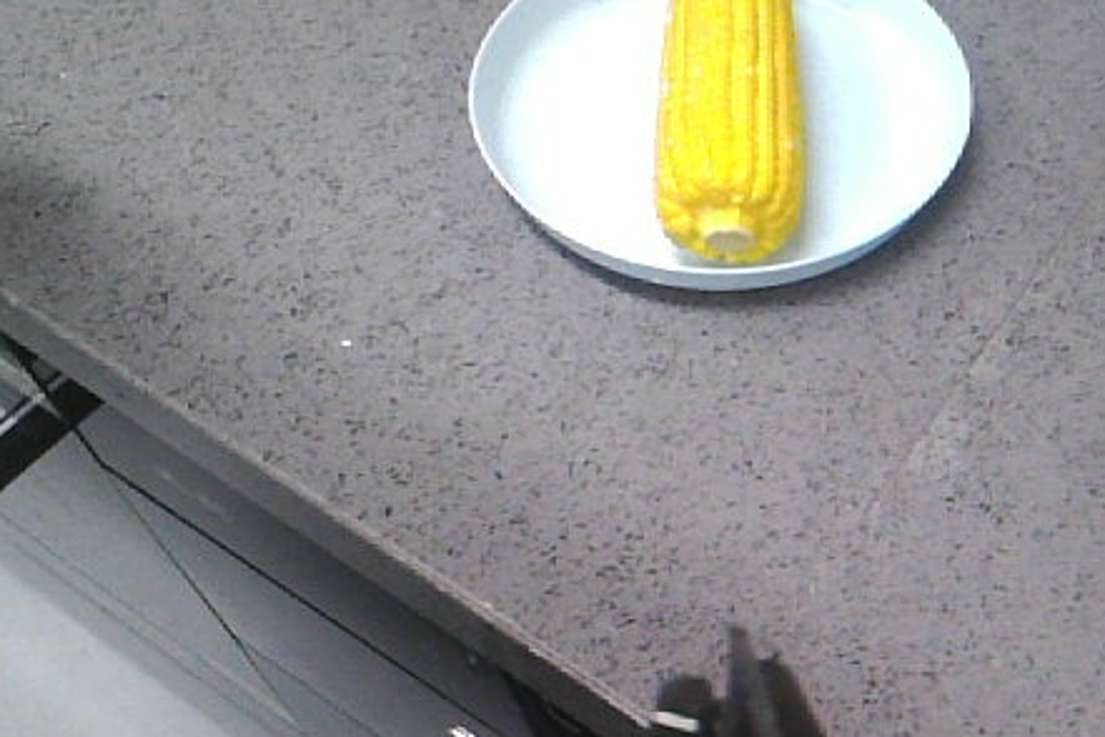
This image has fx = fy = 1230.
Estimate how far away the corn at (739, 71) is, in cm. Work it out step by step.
True span ~ 4.7 cm
Opposite edges: (662, 71), (798, 71)
Apparent span = 798 - 662 = 136 px
Distance = focal length * true span / apparent span = 1230 * 4.7 / 136 = 42.5 cm
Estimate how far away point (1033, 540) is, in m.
0.373
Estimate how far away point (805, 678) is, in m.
0.348
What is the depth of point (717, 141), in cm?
40.1
